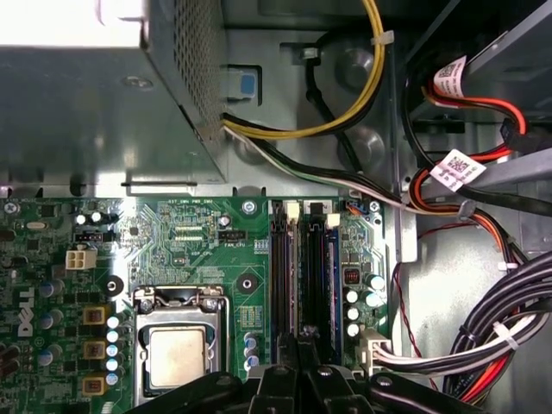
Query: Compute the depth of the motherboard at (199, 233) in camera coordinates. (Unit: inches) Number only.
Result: 7.7
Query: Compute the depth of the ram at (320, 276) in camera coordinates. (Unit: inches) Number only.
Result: 7.3
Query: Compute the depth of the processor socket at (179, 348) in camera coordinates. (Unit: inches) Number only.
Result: 7.3
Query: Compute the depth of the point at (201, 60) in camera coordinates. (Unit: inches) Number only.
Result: 4.5
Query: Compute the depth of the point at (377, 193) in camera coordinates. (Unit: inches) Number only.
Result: 7.6
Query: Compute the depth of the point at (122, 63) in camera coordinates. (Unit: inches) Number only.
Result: 2.4
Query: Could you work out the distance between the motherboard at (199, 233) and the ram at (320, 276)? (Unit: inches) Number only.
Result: 2.8
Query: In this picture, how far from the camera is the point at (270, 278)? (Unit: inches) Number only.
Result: 7.5
